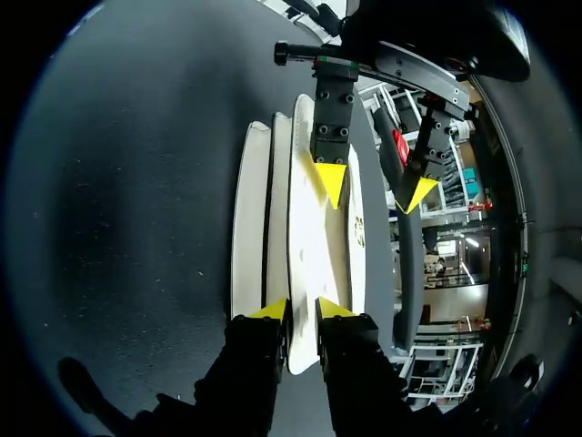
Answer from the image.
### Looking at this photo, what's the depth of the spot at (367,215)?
around 14.5 inches

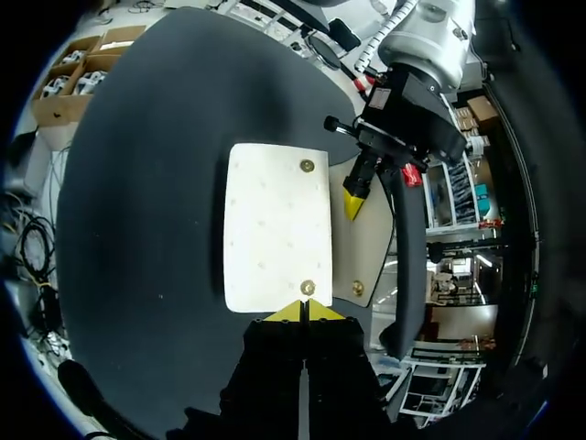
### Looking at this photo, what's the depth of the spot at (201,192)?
around 8.9 inches

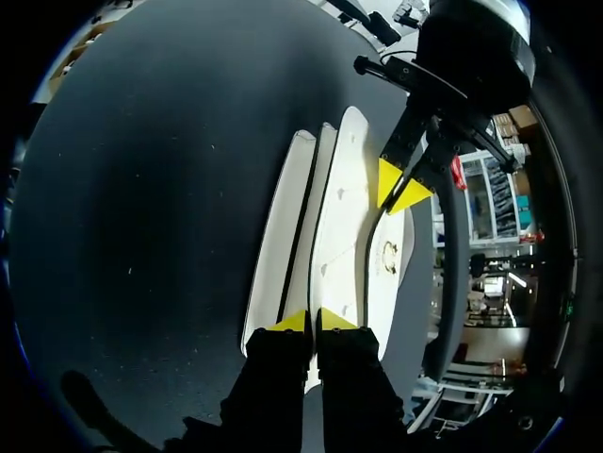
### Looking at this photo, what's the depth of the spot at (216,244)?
around 4.8 inches

